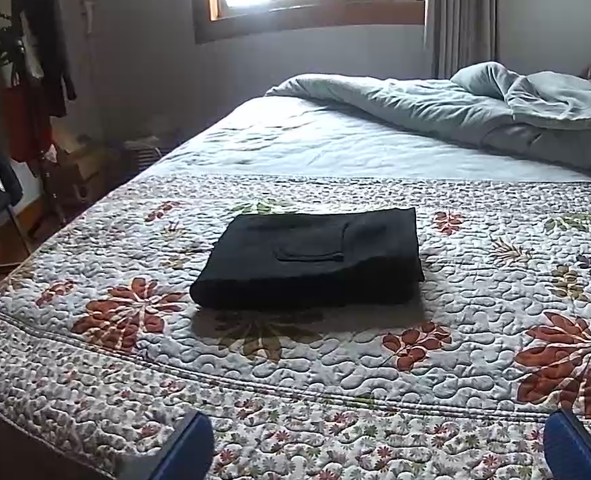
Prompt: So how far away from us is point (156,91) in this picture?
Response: That's 262.1 cm.

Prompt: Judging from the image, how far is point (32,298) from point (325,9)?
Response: About 211.7 cm, straight-line.

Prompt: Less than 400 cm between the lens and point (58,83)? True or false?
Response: True.

